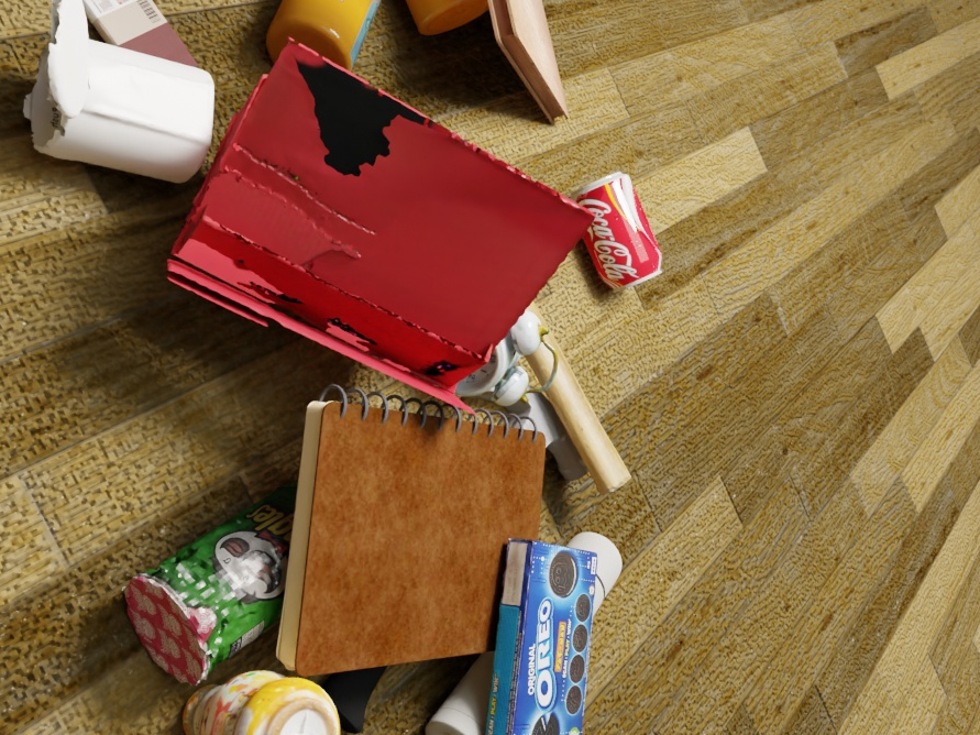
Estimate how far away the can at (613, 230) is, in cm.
97.7
